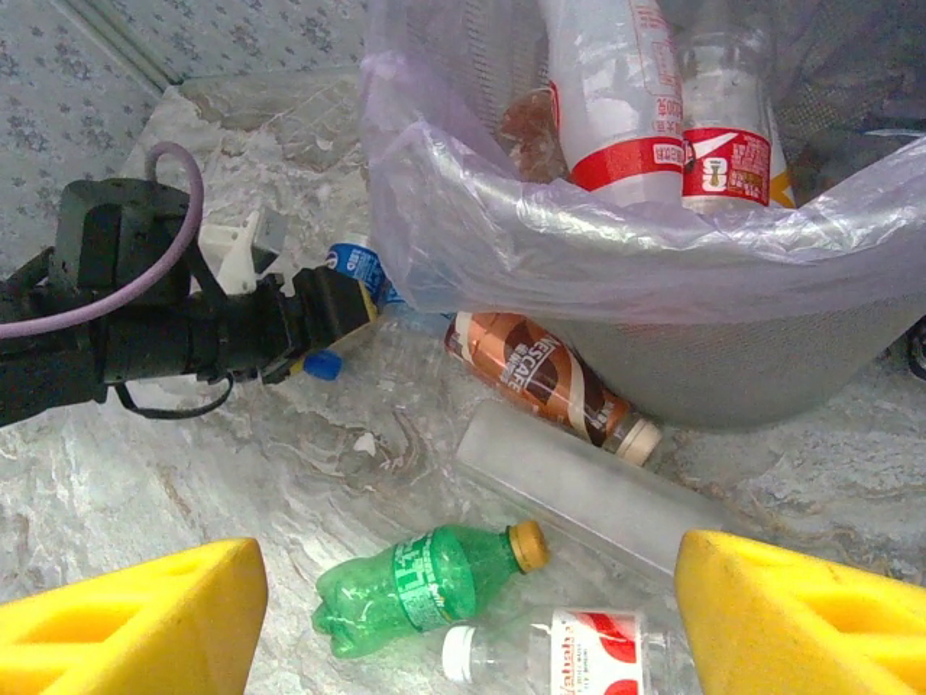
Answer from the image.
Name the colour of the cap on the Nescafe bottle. The cap on the Nescafe bottle is cream-coloured.
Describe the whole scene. Several plastic drink bottles lie on a grey marble-patterned surface beside a bin lined with a translucent plastic bag, which already holds some bottles. A black robotic gripper reaches in from the left, and two yellow gripper fingers show at the bottom corners.
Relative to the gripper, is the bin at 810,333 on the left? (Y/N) N
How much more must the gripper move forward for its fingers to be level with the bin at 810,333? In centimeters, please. approximately 13.4 cm
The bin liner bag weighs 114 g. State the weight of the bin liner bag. 114 g
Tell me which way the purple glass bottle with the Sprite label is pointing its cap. To the right, but the bottle is green plastic.
